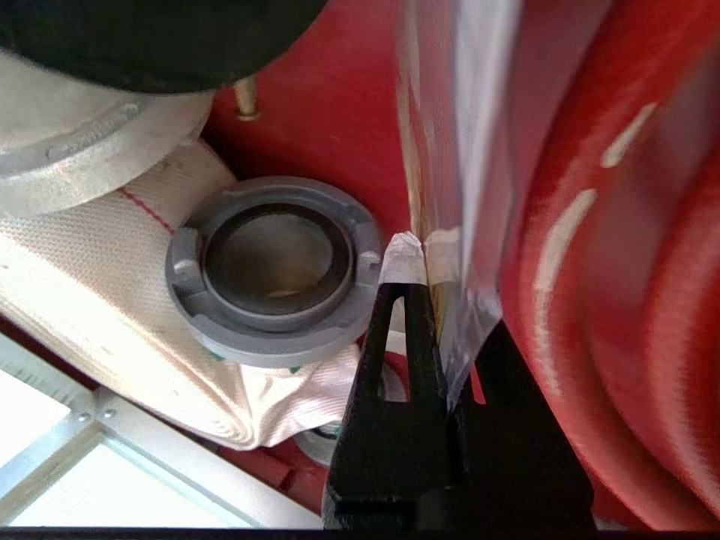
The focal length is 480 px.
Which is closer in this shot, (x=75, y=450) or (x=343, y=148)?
(x=343, y=148)

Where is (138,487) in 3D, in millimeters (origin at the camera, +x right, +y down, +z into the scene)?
(-175, 173, 394)

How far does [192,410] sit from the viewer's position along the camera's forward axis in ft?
1.123

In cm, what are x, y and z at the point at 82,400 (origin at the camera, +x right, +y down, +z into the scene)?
(-23.1, 10.9, 41.7)

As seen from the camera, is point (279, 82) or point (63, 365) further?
point (63, 365)

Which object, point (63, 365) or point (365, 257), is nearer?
point (365, 257)

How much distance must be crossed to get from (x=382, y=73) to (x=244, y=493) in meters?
0.322

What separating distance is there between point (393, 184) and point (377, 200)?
1.7cm

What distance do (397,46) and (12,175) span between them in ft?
0.442

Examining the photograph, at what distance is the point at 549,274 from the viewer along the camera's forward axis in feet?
0.427

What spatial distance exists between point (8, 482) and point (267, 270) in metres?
0.303

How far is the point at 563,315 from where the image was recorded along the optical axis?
0.458 feet

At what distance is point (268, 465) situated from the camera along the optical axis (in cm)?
41.2

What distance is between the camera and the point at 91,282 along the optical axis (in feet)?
0.709

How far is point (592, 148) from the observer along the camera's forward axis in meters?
0.102

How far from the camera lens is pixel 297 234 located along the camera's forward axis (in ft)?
0.802

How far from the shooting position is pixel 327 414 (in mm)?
371

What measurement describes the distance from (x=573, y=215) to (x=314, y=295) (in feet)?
0.430

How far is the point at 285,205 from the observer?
0.249 m

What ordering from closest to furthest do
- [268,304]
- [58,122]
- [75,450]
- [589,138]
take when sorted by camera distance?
[589,138], [58,122], [268,304], [75,450]

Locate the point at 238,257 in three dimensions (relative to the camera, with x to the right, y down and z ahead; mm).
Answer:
(-57, -6, 233)

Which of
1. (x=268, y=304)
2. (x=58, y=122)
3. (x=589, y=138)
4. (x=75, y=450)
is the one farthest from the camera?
(x=75, y=450)

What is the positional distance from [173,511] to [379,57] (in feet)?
1.204
